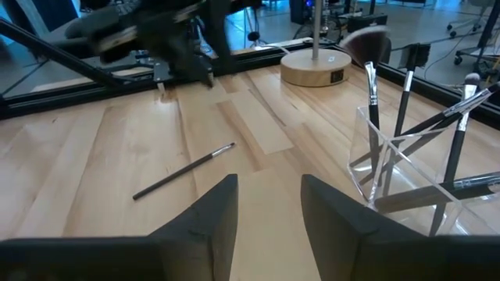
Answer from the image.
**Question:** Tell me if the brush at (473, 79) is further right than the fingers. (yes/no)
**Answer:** yes

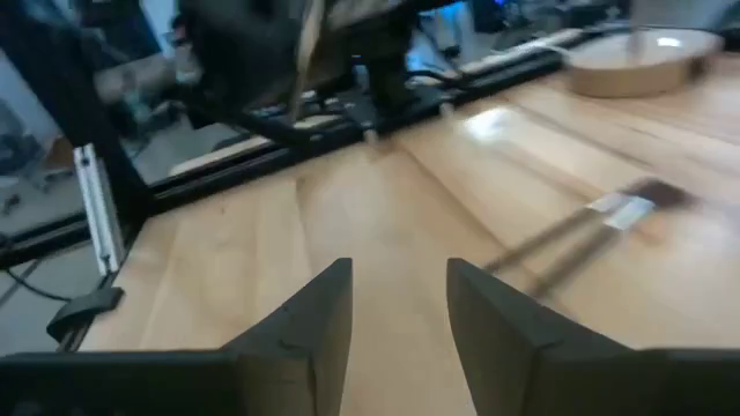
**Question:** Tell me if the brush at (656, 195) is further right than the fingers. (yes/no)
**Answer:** yes

